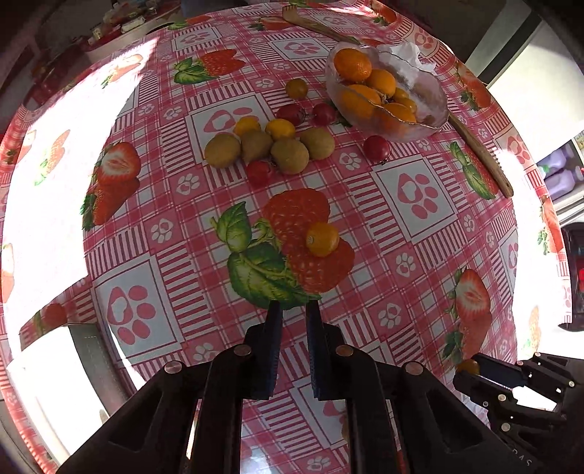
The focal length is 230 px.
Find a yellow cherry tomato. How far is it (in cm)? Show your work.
Position in the image: (322, 239)
Endpoints: (321, 257), (324, 222)
Size in pixels = √((324 - 321)² + (257 - 222)²) = 35 px
Real size ≈ 2.2 cm
Distance = focal length · real size / size in pixels = 230 · 2.2 / 35 = 14.5 cm
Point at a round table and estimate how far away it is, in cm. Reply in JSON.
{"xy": [419, 255], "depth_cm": 16.0}
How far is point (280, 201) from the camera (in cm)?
15.8
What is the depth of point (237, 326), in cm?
13.6
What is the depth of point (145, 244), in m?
0.14
